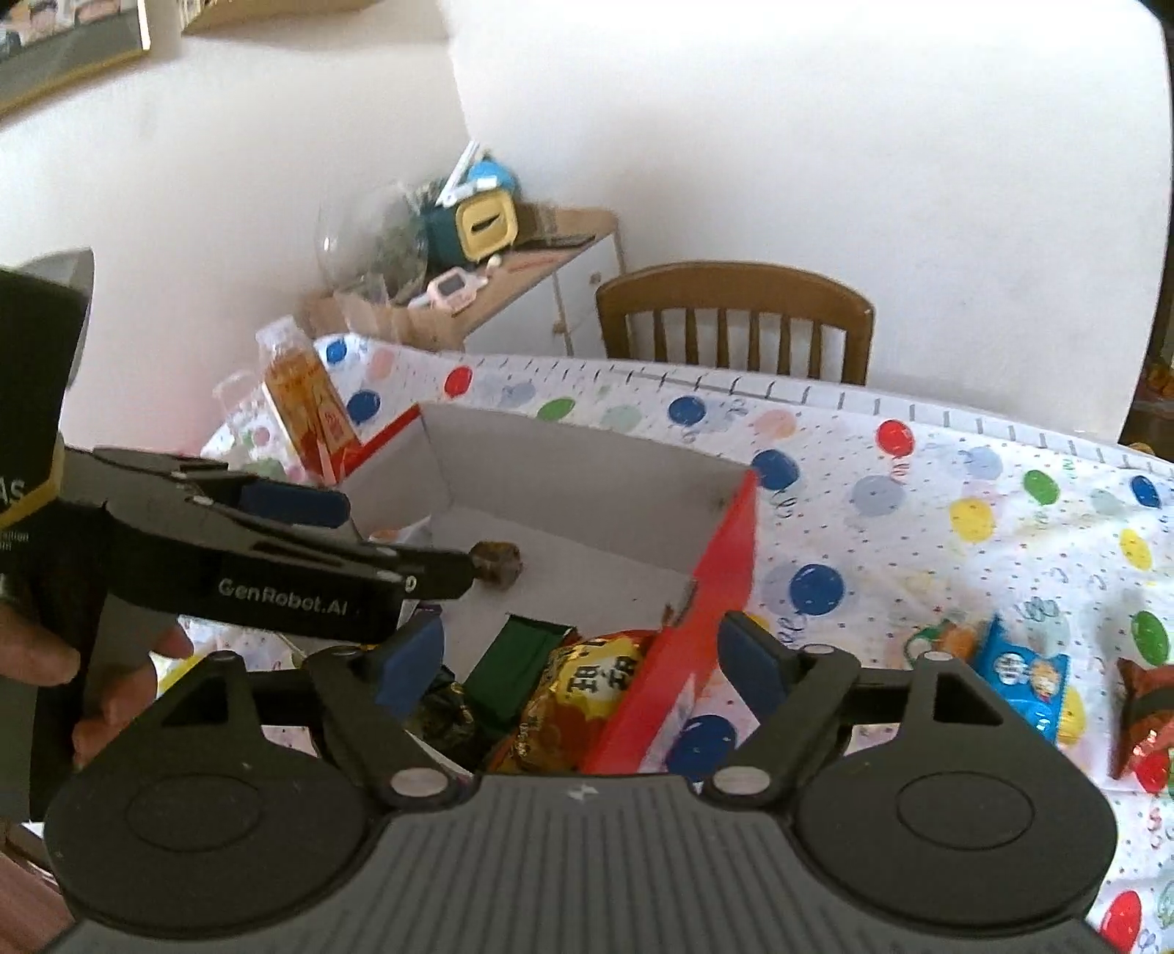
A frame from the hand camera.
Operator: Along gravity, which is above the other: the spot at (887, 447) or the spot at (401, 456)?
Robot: The spot at (401, 456) is higher.
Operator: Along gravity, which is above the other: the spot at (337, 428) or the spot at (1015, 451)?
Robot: It's the spot at (337, 428).
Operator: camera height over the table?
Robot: The camera is at 29.8 centimeters.
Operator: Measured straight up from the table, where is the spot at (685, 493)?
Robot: It's 7.4 centimeters up.
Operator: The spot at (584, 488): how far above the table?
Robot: It's 5.5 centimeters up.
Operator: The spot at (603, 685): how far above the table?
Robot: Its height is 6.9 centimeters.
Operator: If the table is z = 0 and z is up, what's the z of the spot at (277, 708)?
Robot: It's 22.8 centimeters up.
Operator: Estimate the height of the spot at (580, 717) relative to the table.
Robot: Its height is 6.3 centimeters.
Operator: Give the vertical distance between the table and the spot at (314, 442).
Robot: It's 5.2 centimeters up.
